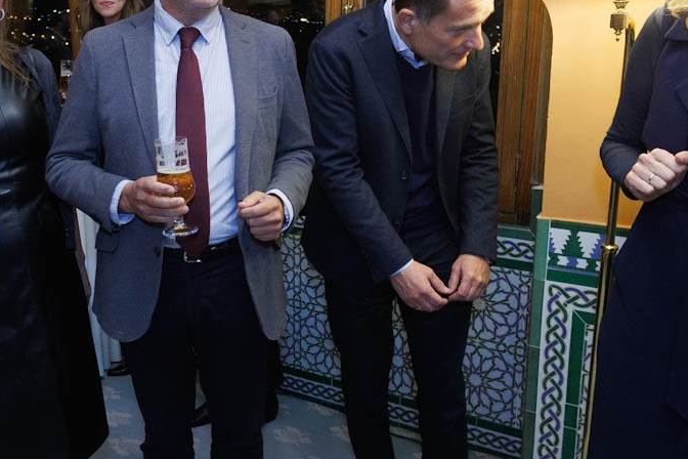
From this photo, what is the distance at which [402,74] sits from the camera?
1946 mm

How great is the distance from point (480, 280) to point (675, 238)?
0.63 meters

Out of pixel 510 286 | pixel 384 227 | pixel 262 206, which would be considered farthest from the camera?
pixel 510 286

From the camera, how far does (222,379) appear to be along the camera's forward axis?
181cm

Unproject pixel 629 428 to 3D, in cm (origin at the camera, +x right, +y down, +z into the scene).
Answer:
(51, 37, 157)

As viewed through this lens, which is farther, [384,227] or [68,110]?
[384,227]

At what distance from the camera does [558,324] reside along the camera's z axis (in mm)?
2265

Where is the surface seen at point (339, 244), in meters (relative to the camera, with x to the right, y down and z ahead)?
(-0.03, 0.04, 2.07)

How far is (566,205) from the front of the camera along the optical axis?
86.3 inches

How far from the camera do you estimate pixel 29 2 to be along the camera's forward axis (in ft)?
12.5

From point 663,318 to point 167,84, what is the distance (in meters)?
1.08

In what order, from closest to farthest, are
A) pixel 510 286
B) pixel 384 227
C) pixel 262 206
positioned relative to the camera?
pixel 262 206
pixel 384 227
pixel 510 286

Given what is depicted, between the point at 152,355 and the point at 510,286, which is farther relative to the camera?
the point at 510,286

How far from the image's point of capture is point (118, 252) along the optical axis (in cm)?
167

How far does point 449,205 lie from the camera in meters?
2.08

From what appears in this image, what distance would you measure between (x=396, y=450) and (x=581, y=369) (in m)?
0.91

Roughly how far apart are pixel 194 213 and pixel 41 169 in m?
0.42

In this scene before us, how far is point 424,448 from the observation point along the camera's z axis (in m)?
2.22

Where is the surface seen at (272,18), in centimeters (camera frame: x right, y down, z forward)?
(-31, -87, 310)

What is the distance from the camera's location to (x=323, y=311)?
3.16 m

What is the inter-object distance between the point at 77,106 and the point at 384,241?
81 centimetres

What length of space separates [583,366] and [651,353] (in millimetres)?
745
